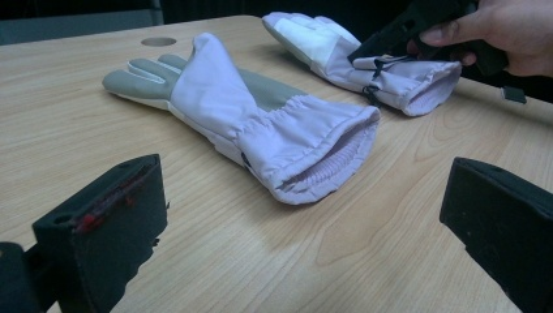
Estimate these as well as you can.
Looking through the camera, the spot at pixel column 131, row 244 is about 7.1 cm away.
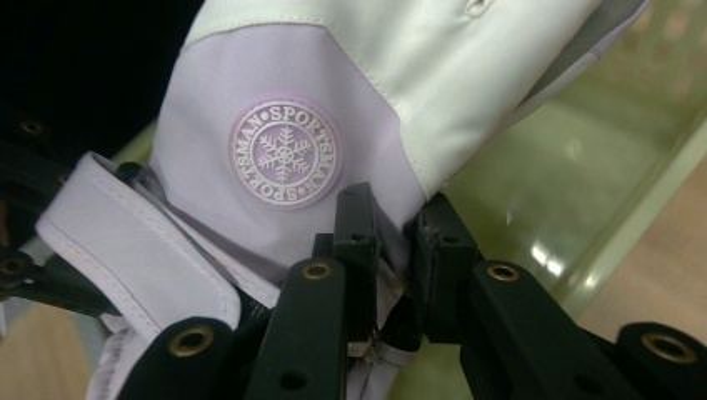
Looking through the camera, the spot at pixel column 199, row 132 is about 10.1 cm away.
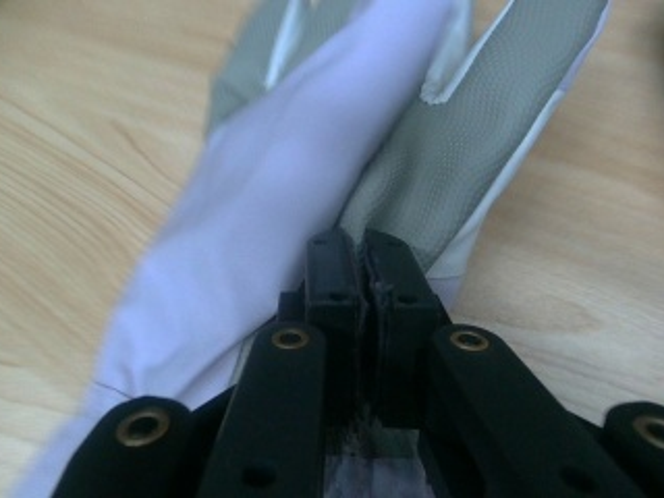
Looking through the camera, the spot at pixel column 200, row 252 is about 9.7 cm away.
